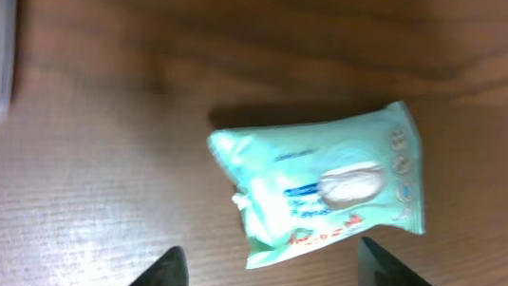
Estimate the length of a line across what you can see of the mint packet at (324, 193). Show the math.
Actual size ≈ 6.4 cm
Endpoints: (310, 124), (334, 241)
Size in pixels = sqrt((334 - 310)^2 + (241 - 124)^2) = 119 px
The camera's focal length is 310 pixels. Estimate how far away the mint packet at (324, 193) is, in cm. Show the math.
Depth = focal length * actual size / size in pixels = 310 * 6.4 / 119 = 16.7 cm
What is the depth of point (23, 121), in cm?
13.6
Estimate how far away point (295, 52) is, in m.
0.175
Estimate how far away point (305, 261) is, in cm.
20.4
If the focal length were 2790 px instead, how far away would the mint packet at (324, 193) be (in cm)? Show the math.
Depth = focal length * actual size / size in pixels = 2790 * 6.4 / 119 = 150.1 cm
